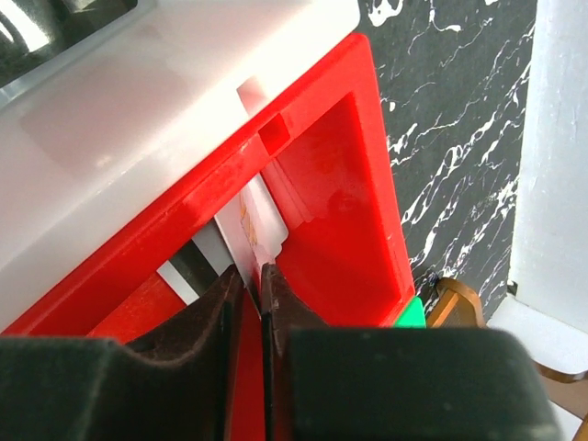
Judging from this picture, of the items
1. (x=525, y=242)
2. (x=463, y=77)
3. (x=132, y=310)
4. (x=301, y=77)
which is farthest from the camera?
(x=525, y=242)

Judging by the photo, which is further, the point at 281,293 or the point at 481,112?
the point at 481,112

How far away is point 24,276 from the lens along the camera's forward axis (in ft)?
0.202

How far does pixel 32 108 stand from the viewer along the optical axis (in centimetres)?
10.5

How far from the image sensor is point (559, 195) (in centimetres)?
48.0

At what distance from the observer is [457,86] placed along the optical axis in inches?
11.70

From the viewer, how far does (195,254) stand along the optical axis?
173 millimetres

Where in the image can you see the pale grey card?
(254, 220)

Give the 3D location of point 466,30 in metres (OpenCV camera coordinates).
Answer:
(0.117, -0.129, 0.277)

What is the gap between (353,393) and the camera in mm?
30

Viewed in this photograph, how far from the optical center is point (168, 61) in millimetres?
92

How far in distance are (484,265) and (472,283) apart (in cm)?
2.8

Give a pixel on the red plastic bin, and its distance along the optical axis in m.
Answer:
(340, 183), 0.135 m

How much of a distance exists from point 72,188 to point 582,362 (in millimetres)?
719

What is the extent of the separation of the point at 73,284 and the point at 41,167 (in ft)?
0.087

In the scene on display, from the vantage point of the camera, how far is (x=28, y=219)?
0.064m

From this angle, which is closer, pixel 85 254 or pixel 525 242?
pixel 85 254

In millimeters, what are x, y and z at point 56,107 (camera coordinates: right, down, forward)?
(-61, -29, 98)

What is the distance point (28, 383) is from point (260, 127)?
0.208 ft
